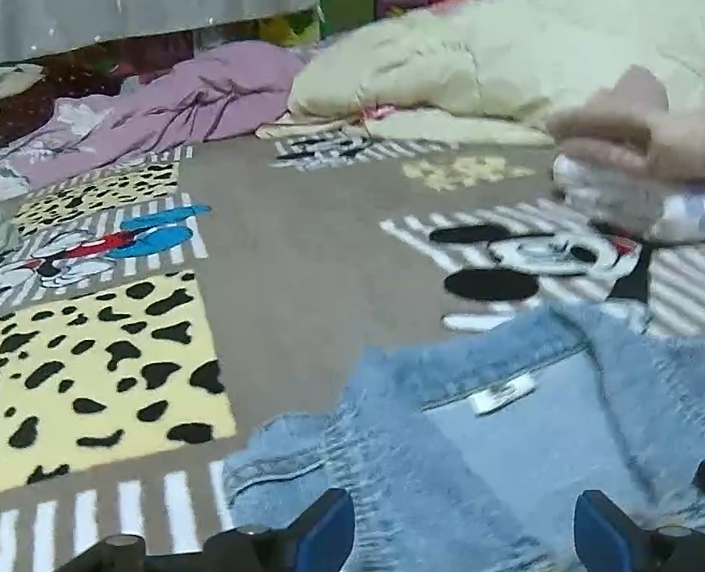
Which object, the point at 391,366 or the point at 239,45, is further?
the point at 239,45

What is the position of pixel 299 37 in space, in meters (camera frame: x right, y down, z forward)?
(-0.169, -0.694, 1.580)

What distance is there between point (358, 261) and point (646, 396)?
0.28 m

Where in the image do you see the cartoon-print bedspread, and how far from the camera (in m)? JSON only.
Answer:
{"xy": [302, 233], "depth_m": 0.569}

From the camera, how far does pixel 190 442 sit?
0.954 ft

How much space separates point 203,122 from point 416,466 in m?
1.09

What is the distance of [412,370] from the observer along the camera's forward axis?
0.27 metres

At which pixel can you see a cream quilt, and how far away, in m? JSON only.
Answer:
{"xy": [527, 55], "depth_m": 0.829}

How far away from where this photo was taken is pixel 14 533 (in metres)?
0.24

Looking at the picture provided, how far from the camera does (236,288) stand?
1.524 feet

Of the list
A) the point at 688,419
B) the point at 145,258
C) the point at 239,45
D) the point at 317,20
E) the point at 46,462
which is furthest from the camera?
the point at 317,20

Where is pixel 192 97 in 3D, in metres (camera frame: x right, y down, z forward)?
(-0.343, -0.396, 1.187)

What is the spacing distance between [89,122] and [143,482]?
3.526 ft

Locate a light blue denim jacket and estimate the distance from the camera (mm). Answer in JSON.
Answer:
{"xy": [503, 442], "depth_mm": 239}

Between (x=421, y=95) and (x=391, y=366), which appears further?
(x=421, y=95)

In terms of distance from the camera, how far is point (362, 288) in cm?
43.5

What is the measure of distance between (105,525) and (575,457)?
0.21 meters

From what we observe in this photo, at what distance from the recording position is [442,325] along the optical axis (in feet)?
1.22

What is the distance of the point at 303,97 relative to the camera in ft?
3.60

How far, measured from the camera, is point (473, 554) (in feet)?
0.60
